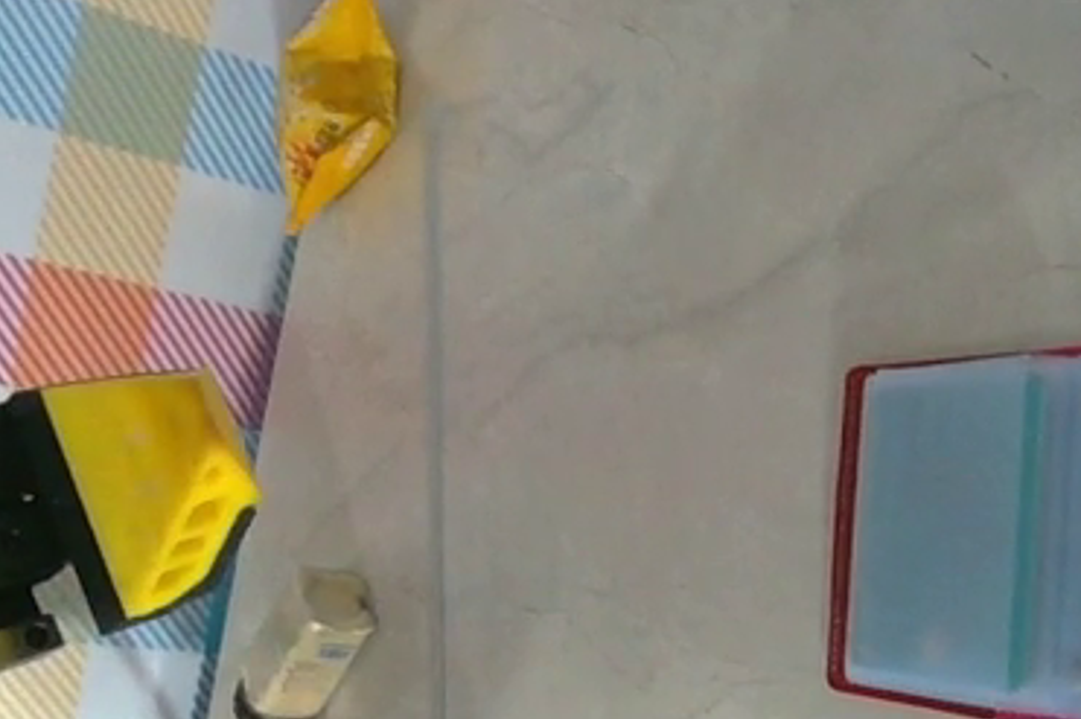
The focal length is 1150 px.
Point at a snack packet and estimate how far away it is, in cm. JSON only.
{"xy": [336, 65], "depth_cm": 67.9}
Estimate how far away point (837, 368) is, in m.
0.382
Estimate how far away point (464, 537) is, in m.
0.560
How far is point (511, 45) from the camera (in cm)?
59.3
